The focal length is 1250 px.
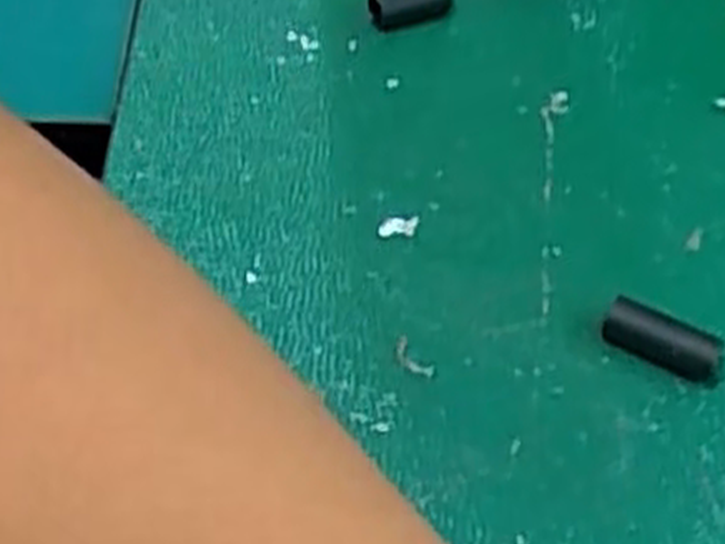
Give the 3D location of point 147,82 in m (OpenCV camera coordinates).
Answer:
(-0.051, -0.045, 0.294)

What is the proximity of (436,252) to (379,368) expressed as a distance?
3.3 centimetres

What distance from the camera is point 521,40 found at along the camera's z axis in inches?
11.88

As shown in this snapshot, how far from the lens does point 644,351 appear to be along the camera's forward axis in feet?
0.813

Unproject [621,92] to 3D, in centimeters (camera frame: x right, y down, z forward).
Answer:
(5.9, -4.1, 29.5)

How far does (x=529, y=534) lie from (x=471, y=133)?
0.098 metres

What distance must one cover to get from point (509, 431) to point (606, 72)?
0.333 ft

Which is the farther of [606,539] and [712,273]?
[712,273]

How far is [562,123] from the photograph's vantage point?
0.288 metres

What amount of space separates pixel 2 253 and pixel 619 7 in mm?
183

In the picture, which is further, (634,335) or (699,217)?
(699,217)

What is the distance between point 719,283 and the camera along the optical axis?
26.1 centimetres

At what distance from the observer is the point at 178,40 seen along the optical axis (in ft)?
0.997

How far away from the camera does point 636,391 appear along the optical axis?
0.244 metres

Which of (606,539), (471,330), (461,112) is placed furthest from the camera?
(461,112)

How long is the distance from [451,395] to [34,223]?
9.3cm

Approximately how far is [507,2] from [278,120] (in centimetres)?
6.7

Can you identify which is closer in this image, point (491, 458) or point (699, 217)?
point (491, 458)

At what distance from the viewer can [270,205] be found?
0.891 ft

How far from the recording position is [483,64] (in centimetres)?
29.7

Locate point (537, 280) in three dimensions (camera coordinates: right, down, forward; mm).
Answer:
(36, 2, 261)

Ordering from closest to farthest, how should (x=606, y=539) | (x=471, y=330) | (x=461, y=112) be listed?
(x=606, y=539) → (x=471, y=330) → (x=461, y=112)

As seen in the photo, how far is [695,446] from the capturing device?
9.35 inches
